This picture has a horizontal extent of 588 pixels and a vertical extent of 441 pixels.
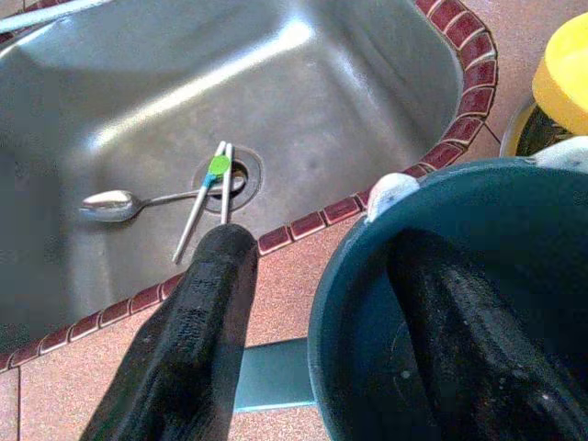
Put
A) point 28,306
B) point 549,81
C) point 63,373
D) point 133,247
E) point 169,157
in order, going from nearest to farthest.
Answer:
point 549,81, point 63,373, point 28,306, point 133,247, point 169,157

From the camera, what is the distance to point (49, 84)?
38.3cm

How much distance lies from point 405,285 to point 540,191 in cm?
4.0

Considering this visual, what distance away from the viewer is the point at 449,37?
0.733ft

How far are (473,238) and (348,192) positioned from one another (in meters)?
0.25

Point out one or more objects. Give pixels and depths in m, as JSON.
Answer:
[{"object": "spoon", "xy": [119, 204], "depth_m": 0.403}]

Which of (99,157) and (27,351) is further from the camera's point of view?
(99,157)

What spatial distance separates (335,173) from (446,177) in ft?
0.97

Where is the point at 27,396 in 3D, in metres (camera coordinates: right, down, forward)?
(-0.142, 0.094, 0.193)

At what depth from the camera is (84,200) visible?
1.331 feet

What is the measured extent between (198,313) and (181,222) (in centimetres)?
35.1

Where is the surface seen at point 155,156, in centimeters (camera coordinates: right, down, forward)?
(-16.9, -7.4, 44.4)

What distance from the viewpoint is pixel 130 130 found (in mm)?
452

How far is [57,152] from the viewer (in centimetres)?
41.2

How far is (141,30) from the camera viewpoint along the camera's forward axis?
377mm

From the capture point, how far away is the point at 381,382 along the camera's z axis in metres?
0.12

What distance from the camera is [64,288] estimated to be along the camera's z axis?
0.35 metres
